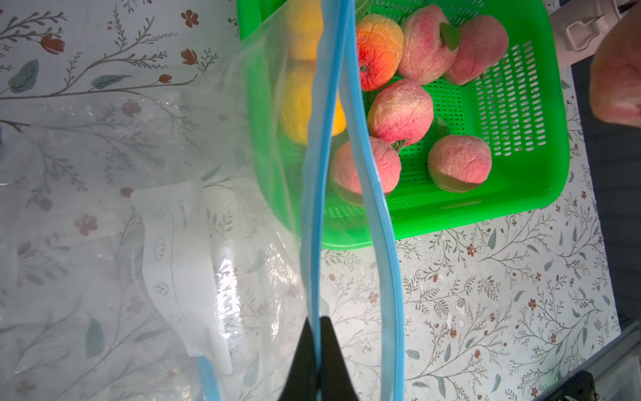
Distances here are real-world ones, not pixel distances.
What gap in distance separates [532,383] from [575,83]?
0.59m

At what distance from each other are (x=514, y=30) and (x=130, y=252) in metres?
0.50

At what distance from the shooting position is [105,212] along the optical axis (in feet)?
0.66

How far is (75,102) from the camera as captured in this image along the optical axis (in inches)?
7.86

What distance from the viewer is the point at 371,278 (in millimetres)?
286

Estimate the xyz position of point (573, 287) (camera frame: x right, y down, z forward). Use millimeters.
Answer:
(477, 154, 422)

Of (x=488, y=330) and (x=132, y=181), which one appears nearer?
(x=132, y=181)

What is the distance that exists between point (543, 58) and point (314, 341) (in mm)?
404

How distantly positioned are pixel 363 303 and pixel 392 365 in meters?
0.18

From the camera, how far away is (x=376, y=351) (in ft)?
0.92

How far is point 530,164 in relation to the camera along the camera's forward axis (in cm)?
28.8

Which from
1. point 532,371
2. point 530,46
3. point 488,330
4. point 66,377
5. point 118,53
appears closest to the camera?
point 66,377

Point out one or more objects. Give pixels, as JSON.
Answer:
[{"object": "clear zip-top bag", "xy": [87, 166]}]

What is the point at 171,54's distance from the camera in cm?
22.7

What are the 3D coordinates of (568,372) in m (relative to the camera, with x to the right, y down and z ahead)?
(0.445, 0.290, 0.402)

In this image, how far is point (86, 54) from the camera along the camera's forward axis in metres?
0.20

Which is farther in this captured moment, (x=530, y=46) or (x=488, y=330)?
(x=488, y=330)

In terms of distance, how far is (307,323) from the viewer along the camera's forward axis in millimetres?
87
